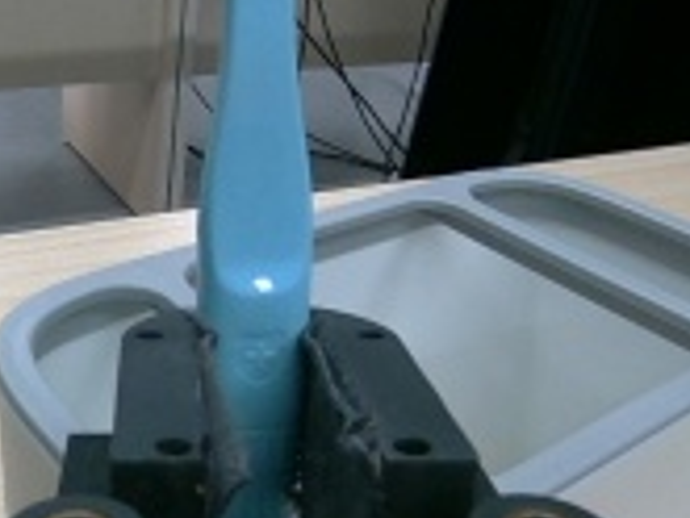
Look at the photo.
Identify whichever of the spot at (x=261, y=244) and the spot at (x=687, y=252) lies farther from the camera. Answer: spot at (x=687, y=252)
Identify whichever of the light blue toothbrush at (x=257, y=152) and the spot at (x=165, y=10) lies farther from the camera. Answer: spot at (x=165, y=10)
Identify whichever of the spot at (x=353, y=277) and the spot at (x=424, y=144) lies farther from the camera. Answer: spot at (x=424, y=144)
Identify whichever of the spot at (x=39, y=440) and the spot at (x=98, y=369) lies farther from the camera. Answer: spot at (x=98, y=369)
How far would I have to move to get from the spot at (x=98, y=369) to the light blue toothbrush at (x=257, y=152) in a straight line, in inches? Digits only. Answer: 2.7
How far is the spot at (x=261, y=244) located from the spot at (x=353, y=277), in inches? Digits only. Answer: 4.1
